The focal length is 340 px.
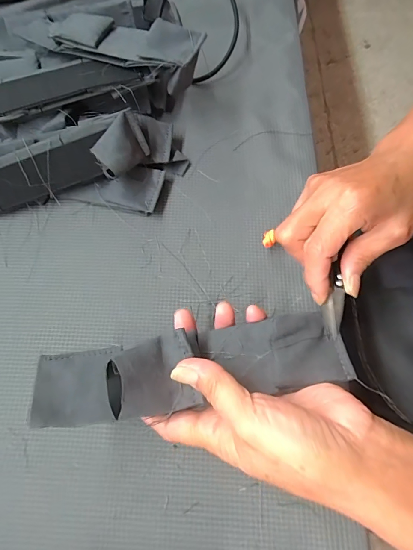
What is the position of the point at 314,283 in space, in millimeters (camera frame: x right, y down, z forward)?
(70, 4, 225)

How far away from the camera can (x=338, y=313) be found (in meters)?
0.236

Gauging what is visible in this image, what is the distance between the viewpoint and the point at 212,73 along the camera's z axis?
0.367m

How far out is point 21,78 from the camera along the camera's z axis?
31.7 centimetres

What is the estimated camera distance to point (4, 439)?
0.279 m

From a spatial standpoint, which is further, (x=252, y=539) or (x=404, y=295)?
(x=404, y=295)

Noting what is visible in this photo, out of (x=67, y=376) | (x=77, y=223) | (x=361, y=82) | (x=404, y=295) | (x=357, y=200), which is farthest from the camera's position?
(x=361, y=82)

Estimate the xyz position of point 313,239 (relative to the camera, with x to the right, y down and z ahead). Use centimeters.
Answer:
(6.8, -2.3, 21.4)

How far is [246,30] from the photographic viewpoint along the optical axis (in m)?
0.399

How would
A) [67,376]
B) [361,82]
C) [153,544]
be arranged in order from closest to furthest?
[67,376], [153,544], [361,82]

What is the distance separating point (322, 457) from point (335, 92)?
155.6 cm

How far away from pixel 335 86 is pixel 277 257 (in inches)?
55.31

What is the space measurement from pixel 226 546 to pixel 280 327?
15.3 centimetres

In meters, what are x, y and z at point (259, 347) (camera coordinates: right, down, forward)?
(0.034, 0.044, 0.227)

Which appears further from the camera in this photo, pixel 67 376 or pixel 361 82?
pixel 361 82

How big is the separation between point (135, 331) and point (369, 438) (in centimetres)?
18.2

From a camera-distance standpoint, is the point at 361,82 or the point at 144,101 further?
the point at 361,82

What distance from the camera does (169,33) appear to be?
0.284 m

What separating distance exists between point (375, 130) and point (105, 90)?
1.352 meters

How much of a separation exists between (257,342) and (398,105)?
5.097ft

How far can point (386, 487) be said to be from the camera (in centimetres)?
17.1

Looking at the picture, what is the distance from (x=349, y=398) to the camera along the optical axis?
199mm

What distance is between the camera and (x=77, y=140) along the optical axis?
0.970 feet
